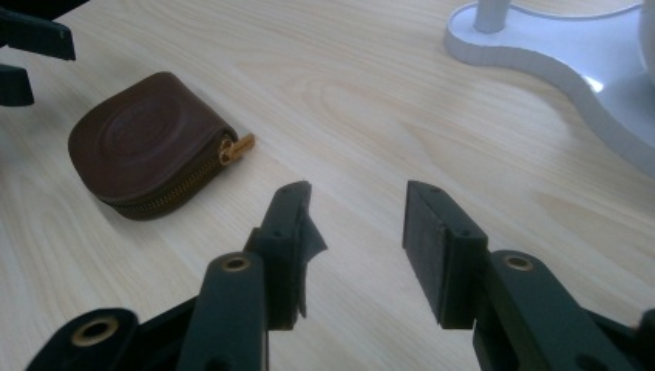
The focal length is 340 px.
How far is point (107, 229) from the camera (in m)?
0.205
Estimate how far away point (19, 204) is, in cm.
23.0
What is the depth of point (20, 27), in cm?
22.9
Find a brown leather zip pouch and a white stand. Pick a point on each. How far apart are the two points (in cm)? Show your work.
Brown leather zip pouch: pixel (153, 142), depth ≈ 20.0 cm
White stand: pixel (578, 51), depth ≈ 20.4 cm
Difference across the image ≈ 26.4 cm
Depth difference = 20.4 - 20.0 = 0.4 cm
Straight-line distance = √(difference across the image² + depth difference²) = √(26.4² + 0.4²) = 26.4 cm
